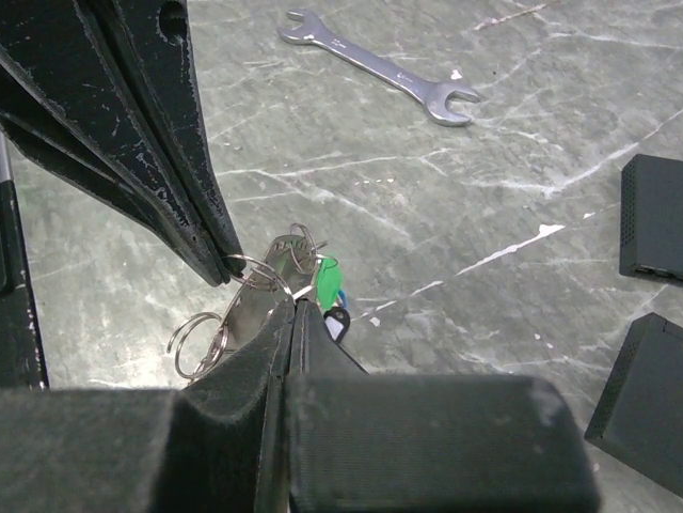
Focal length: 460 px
excess range of the surface at (213, 34) relative to the surface at (113, 322):
12.0cm
depth to the surface at (42, 214):
41.0cm
the surface at (430, 286) depth:
37.4cm
